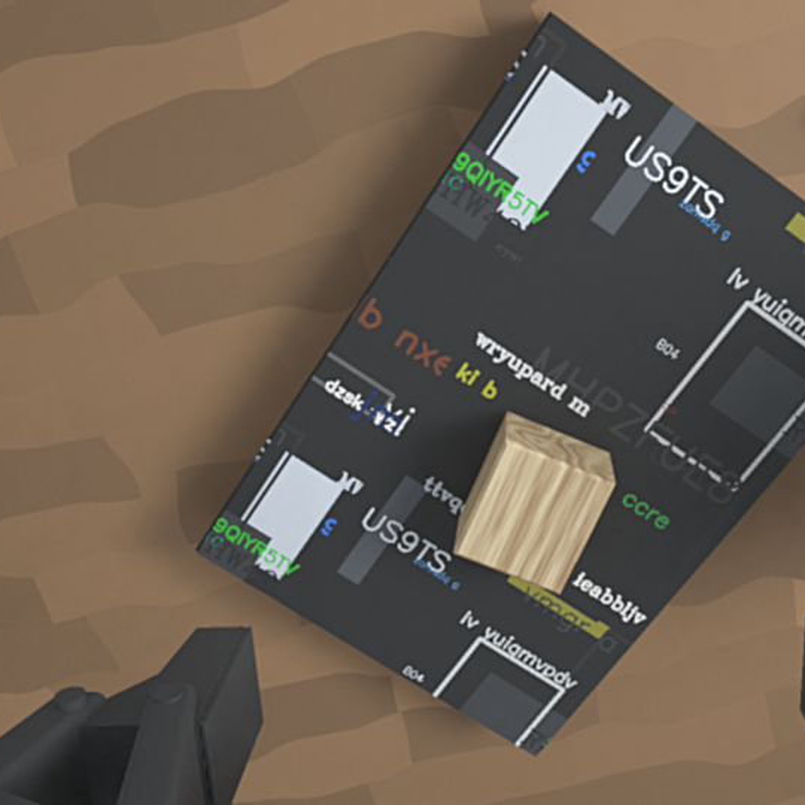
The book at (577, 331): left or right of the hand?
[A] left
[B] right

B

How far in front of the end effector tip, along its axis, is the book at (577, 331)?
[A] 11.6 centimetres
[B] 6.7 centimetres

A

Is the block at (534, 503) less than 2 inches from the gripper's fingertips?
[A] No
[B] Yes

A

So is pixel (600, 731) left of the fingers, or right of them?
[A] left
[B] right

B

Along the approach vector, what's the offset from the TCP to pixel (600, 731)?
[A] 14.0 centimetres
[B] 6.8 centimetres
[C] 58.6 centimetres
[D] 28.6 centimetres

A

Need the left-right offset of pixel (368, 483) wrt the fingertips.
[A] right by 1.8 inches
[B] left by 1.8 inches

B

